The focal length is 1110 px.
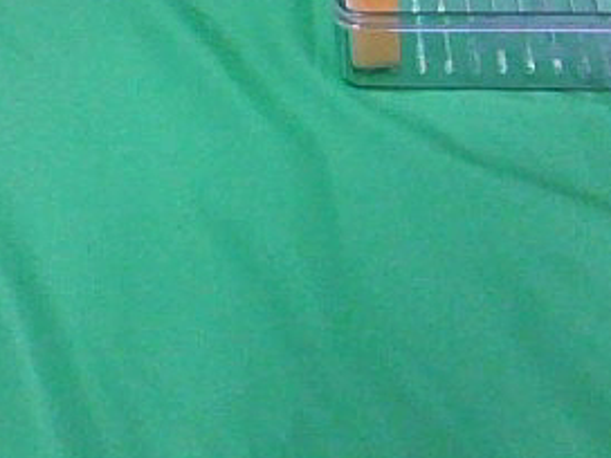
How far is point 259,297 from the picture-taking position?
405 mm

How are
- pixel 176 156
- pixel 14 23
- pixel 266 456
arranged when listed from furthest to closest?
pixel 14 23, pixel 176 156, pixel 266 456

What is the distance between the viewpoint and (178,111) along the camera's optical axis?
446mm

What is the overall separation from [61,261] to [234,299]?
6.6 centimetres

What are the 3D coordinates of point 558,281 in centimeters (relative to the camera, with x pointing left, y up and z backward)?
(-8.9, -1.8, -41.5)

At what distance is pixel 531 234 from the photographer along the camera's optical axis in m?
0.42

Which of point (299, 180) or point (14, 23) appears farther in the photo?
point (14, 23)

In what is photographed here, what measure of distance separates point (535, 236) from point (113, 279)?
156 mm

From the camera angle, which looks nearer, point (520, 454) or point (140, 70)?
point (520, 454)

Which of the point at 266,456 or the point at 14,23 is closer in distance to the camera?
the point at 266,456

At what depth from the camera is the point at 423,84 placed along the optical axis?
457 mm

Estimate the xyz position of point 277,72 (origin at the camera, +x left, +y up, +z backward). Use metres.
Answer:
(0.011, 0.064, -0.459)

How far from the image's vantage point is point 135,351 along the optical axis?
0.39 metres

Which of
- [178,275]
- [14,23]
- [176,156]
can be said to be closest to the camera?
[178,275]

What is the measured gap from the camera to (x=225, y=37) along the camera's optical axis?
46.9 cm

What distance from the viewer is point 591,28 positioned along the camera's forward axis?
16.76 inches

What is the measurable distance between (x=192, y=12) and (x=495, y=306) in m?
0.18

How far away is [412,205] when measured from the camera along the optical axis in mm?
429

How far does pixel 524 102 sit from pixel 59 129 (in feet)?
0.62

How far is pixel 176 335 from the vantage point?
1.299 feet

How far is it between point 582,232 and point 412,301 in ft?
0.23

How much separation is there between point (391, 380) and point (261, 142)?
0.11 metres

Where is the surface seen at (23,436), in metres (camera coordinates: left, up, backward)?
(0.093, -0.068, -0.374)
